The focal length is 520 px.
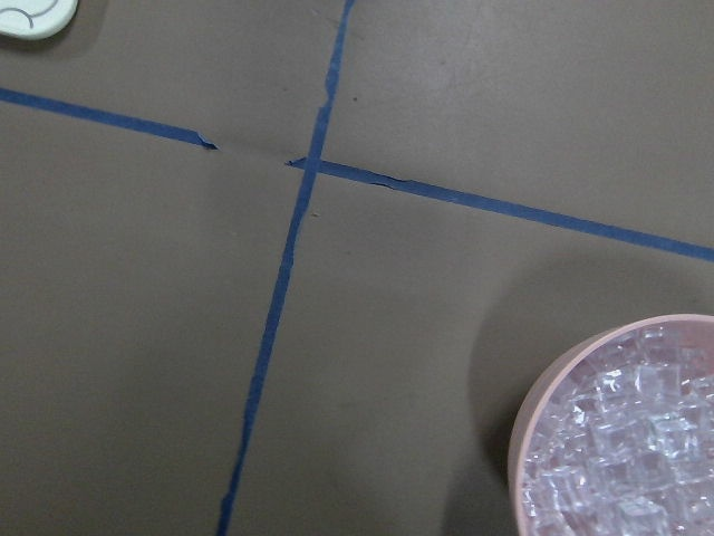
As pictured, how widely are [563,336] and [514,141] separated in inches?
6.09

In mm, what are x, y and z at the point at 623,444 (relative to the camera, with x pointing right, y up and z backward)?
(170, -115, -331)

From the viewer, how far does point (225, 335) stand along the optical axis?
1.259 ft

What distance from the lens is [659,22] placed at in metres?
0.41

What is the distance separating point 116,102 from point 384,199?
216mm

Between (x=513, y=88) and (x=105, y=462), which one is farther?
(x=513, y=88)

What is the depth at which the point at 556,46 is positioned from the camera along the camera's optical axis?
0.41 m

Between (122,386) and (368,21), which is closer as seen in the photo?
(122,386)

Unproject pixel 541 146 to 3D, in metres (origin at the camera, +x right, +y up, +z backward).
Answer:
(0.143, 0.093, -0.401)

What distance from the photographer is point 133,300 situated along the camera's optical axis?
38.3cm

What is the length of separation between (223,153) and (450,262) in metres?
0.19

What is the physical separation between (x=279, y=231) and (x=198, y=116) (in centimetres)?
10.8

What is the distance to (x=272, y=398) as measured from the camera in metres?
0.38

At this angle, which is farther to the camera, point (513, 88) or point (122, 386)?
point (513, 88)

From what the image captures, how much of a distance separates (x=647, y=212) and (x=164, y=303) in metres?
0.38

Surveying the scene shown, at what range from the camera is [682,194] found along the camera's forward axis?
15.86 inches

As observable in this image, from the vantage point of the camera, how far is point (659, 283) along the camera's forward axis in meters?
0.40

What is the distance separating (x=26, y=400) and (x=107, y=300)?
92mm

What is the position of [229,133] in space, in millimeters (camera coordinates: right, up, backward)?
(-98, 101, -393)

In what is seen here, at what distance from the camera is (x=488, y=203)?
39.7cm

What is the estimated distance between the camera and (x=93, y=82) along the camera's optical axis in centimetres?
39.2
